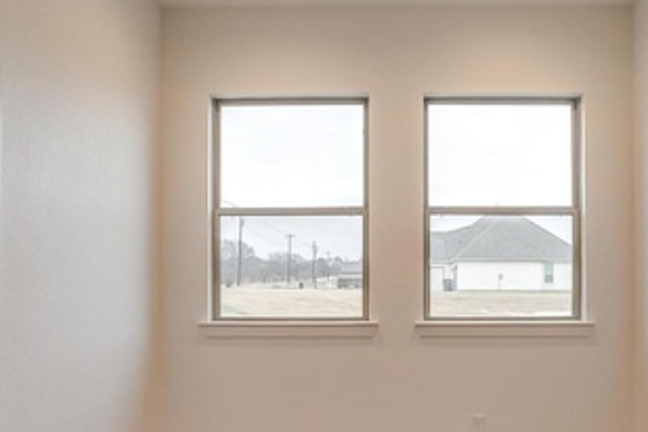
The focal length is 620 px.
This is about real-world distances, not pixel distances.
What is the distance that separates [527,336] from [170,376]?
2202 millimetres

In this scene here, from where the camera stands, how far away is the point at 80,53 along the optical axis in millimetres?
3098

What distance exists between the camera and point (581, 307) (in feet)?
12.0

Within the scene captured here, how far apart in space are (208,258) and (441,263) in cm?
145

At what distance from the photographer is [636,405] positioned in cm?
347

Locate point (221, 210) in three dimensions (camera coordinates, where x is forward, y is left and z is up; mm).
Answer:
(4031, 630, 15)

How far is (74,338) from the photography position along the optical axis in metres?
2.88

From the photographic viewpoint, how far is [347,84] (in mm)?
3926

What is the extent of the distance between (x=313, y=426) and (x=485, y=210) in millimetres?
1715

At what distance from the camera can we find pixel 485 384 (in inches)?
141

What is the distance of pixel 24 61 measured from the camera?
267cm

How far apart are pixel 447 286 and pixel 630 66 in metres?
1.76

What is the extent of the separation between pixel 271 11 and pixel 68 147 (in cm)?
165

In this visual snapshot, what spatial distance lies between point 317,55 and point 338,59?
0.43 ft

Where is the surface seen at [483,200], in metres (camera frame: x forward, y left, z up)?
(3.85, -1.02, 0.09)

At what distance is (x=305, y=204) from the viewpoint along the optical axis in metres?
3.97

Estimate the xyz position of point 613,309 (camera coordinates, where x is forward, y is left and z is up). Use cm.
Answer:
(357, -178, -57)

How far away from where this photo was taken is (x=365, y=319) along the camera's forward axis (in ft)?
12.3
